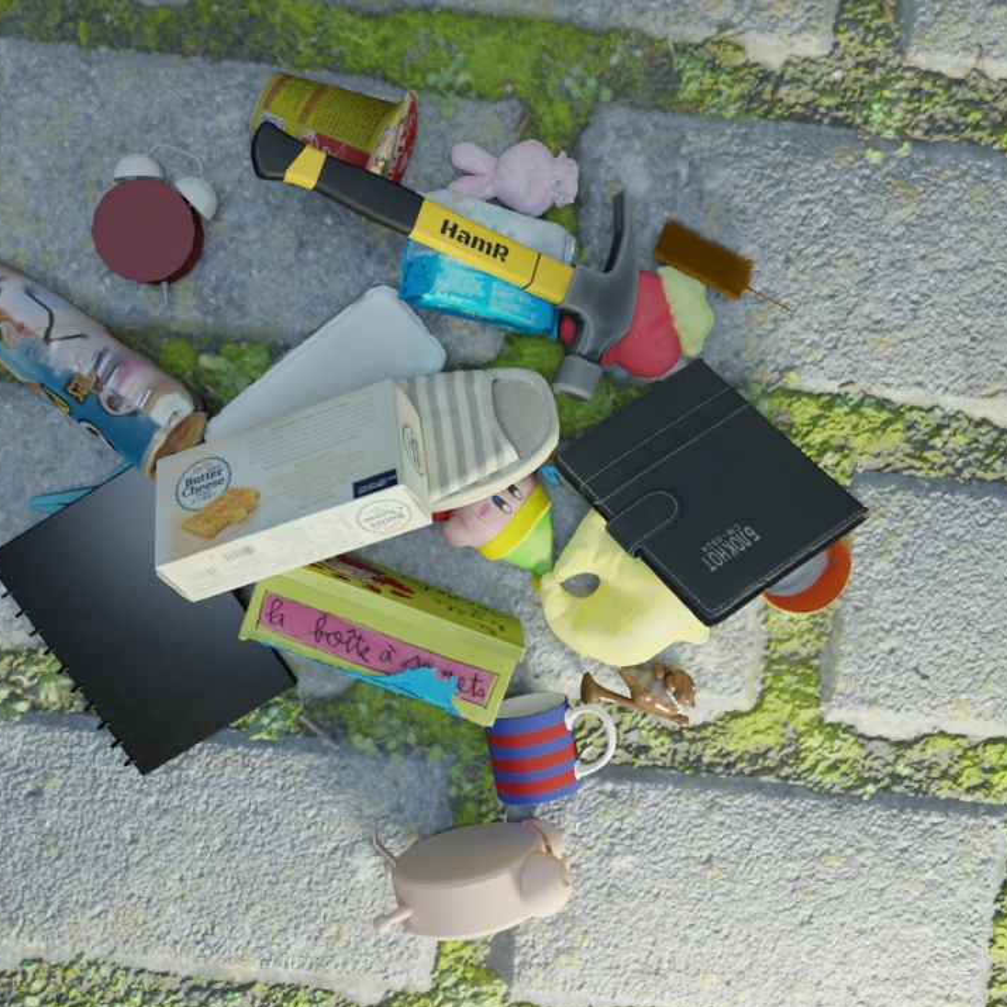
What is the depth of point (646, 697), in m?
1.10
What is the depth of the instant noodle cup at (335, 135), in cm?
104.6
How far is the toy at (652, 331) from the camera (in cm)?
108.4
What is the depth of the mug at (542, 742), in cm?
109.8
